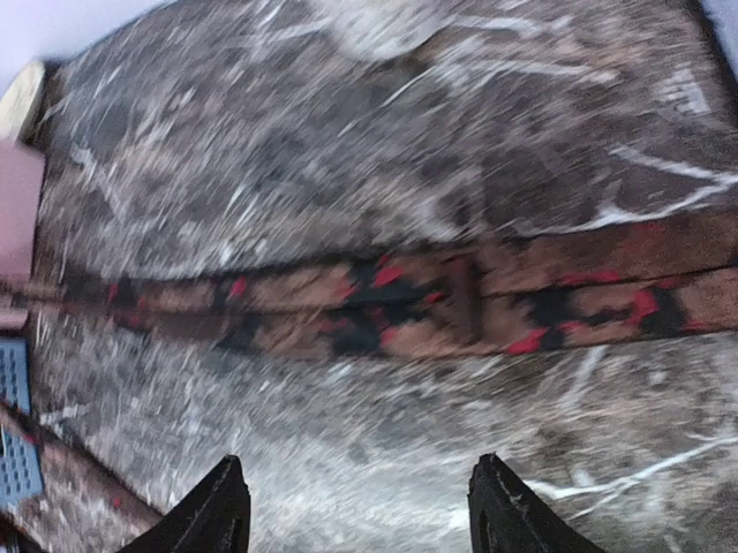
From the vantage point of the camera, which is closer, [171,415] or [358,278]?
[358,278]

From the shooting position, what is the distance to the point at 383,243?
246mm

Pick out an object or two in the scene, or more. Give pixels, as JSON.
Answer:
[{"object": "tie", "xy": [461, 300]}]

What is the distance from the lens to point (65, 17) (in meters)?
0.356

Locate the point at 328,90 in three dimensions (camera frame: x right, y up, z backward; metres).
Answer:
(-0.022, 0.139, -0.272)

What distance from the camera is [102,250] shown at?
327mm

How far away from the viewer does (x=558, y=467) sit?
19.8 centimetres

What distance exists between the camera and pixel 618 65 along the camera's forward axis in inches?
8.26

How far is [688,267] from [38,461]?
66.2cm

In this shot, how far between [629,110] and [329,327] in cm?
25.1

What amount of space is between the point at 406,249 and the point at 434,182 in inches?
1.82

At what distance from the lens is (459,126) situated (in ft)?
0.788

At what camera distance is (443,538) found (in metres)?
0.212

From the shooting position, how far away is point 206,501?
69 mm

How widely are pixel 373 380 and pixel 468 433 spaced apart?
0.067 meters

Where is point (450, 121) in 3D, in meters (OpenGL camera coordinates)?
(0.061, 0.103, -0.242)

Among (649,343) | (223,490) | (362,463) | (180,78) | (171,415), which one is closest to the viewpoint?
(223,490)

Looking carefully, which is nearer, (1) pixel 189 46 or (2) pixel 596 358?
(2) pixel 596 358
